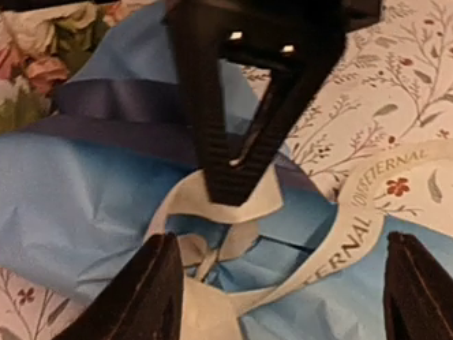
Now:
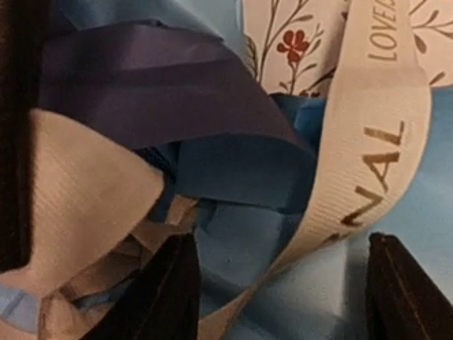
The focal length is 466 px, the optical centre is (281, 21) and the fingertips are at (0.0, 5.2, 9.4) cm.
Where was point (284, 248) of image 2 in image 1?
[298, 268]
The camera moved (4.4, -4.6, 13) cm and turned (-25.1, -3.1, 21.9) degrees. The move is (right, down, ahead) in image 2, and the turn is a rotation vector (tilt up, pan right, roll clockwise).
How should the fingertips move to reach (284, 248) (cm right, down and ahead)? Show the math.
In image 1: (298, 268)
Lens distortion: too large to triangulate
Estimated depth ≈ 9.9 cm
Right of the camera ≈ 0.1 cm
Down from the camera ≈ 5.3 cm
Offset = (right, down, depth) - fingertips = (0.1, 5.3, 9.9) - (0.0, 5.2, 9.4) = (0.1, 0.1, 0.5) cm
Is that point where the fingertips would close? yes
